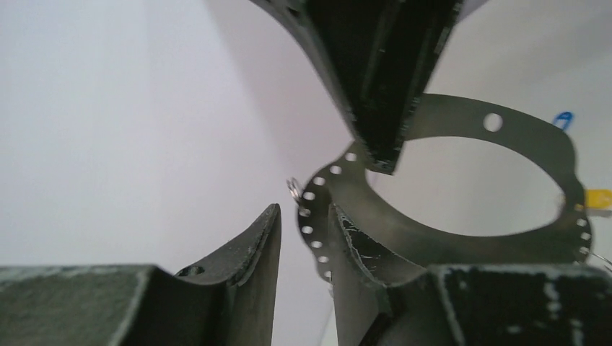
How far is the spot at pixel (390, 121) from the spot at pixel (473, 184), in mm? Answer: about 446 mm
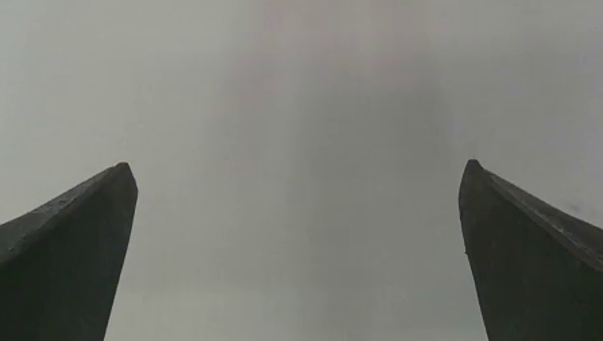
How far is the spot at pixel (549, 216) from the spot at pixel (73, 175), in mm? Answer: about 206 mm
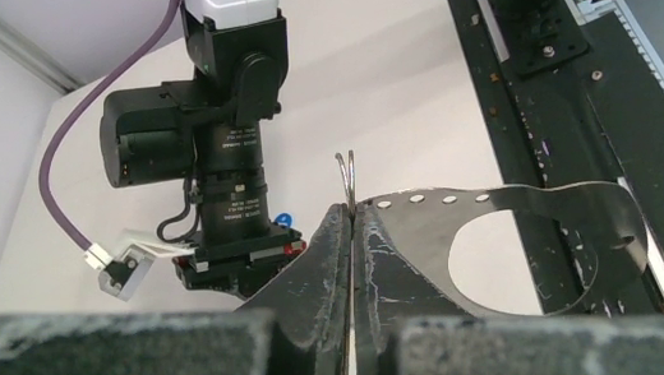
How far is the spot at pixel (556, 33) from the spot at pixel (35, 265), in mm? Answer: about 716 mm
